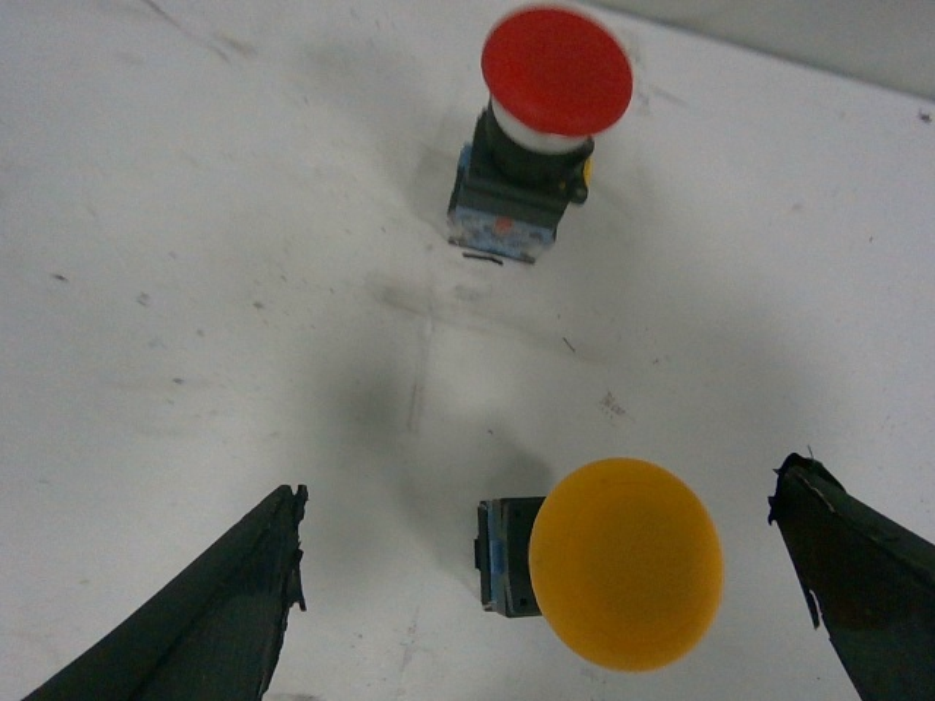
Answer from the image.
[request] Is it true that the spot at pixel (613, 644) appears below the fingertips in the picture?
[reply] yes
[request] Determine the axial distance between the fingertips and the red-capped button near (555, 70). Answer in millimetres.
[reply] 84 mm
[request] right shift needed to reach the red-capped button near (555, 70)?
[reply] yes
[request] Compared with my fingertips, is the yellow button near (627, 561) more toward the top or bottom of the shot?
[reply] bottom
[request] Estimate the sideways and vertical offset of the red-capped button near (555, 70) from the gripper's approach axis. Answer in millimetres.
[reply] 13 mm to the right and 60 mm up
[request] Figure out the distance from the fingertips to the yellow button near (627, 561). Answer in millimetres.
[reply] 27 mm
